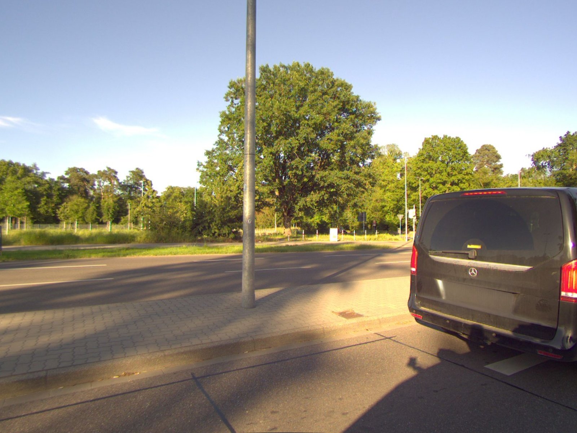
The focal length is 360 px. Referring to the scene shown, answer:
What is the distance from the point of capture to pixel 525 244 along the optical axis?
3.18 meters

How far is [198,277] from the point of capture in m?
8.62

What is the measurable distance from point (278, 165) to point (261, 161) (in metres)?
16.4

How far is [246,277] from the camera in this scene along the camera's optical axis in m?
8.75

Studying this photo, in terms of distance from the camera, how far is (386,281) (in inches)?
305

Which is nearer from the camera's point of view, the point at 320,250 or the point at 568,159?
the point at 320,250

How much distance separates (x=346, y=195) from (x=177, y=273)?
1408 inches

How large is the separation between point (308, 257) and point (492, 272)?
423 inches

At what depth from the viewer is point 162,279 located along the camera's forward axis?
8420mm

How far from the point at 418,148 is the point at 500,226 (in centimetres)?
8114

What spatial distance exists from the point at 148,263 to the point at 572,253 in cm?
1079

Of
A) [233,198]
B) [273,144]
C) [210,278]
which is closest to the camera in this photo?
[210,278]

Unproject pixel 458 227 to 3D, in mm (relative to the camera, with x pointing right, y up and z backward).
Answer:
(1812, -109, -3797)

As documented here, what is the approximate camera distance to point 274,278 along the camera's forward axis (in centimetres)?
869

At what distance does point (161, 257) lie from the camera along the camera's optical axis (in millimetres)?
13673

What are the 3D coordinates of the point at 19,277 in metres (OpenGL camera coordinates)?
(-6.37, -1.39, -8.33)

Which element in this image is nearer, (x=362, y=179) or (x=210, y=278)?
(x=210, y=278)

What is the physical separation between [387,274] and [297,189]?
38.9 meters

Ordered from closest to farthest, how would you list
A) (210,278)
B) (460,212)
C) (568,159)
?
(460,212), (210,278), (568,159)

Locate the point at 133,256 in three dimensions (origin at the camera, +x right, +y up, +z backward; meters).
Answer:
(-6.41, -1.56, -14.58)

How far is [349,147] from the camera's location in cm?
3741

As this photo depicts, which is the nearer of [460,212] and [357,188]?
[460,212]

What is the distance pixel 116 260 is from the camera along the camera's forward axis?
12431mm
